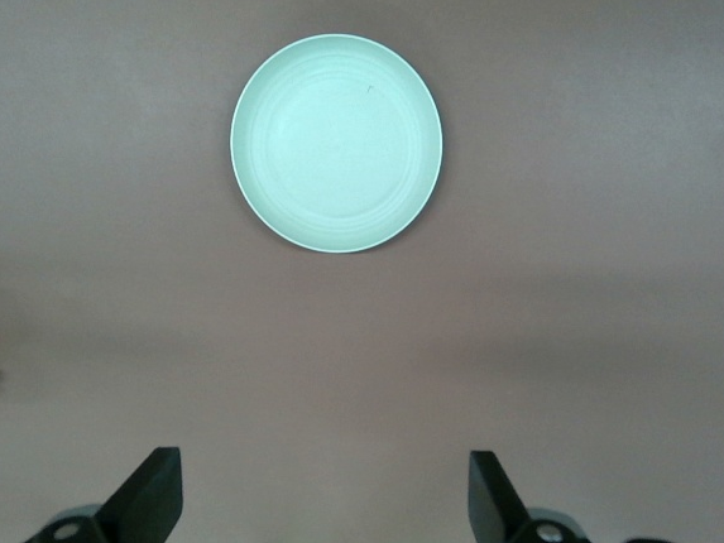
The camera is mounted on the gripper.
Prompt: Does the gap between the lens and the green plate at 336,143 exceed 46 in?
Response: No.

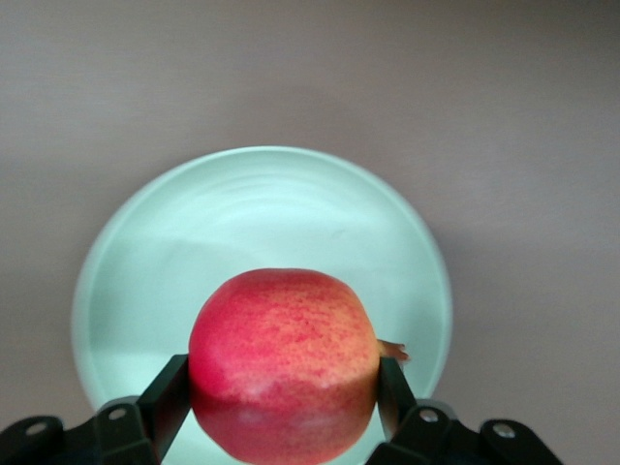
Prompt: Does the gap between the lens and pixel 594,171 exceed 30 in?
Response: No.

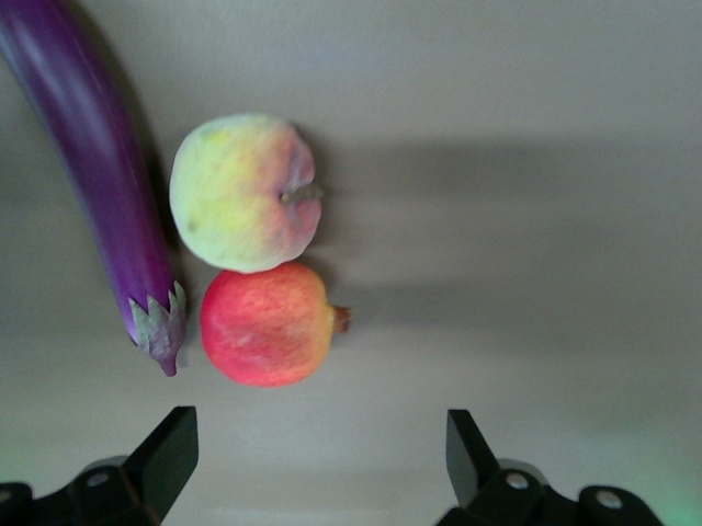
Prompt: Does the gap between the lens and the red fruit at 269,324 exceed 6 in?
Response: Yes.

